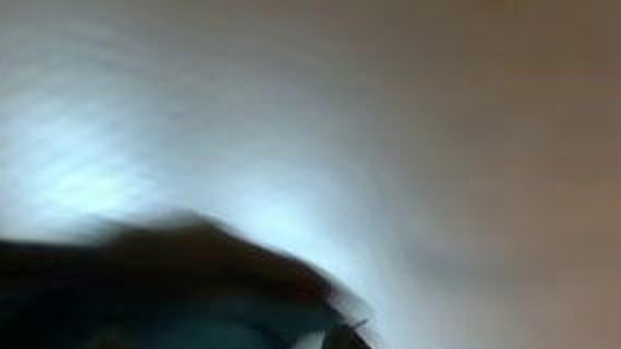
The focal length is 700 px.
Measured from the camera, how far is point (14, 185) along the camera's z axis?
18.0 cm

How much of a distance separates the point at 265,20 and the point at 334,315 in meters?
0.101

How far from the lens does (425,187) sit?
210 mm

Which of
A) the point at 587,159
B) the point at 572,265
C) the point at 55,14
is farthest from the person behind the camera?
the point at 572,265

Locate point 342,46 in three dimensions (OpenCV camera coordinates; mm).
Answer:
(8, -33, 181)

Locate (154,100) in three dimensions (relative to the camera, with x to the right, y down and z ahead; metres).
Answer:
(-0.040, -0.019, 0.177)

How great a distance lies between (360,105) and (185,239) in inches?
2.46

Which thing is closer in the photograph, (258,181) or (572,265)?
(258,181)

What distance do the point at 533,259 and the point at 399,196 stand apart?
54 millimetres

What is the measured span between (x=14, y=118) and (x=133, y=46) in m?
0.036

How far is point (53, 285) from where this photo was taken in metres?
0.199

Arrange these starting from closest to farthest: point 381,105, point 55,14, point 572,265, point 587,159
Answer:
1. point 55,14
2. point 381,105
3. point 587,159
4. point 572,265

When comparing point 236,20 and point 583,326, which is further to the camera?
point 583,326

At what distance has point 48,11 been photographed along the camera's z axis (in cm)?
15.9

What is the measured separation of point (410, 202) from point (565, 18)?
0.214 feet

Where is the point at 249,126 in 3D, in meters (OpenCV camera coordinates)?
(-0.016, -0.013, 0.187)

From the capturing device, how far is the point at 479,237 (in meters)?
0.224

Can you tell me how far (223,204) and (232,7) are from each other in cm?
5.7

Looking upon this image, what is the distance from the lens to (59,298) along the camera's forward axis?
0.202 meters

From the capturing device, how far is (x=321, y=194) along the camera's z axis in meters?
0.203

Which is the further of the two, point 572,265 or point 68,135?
point 572,265

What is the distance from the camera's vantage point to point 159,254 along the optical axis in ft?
0.661

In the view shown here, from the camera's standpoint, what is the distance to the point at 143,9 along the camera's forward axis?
164 mm
